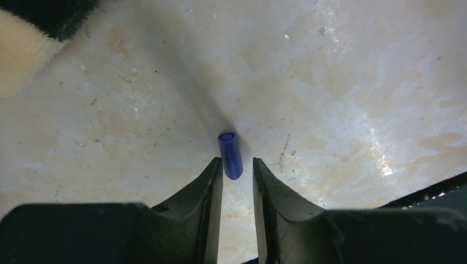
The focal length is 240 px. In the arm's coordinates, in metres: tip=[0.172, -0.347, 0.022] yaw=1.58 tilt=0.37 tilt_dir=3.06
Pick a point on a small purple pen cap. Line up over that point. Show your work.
Small purple pen cap: at (227, 138)
Going straight down, the gripper lands at: (237, 160)
Offset right in the image: about -0.006 m
Offset up in the image: about 0.014 m
Image right, in the arm's axes = (cos(yaw), sin(yaw)) = (cos(1.58), sin(1.58)) = (-0.009, 1.000)
Image up, in the arm's axes = (-sin(yaw), cos(yaw)) = (-1.000, -0.009)
Move = offset right * image right + offset up * image up = -0.006 * (-0.009, 1.000) + 0.014 * (-1.000, -0.009) = (-0.014, -0.006) m
Goal = tip + move = (0.172, -0.347) + (-0.014, -0.006) = (0.158, -0.353) m
Distance to move = sqrt((-0.014)^2 + (-0.006)^2) = 0.015 m
Lined up before moving (within 0.02 m)? 0.015 < 0.02, so yes
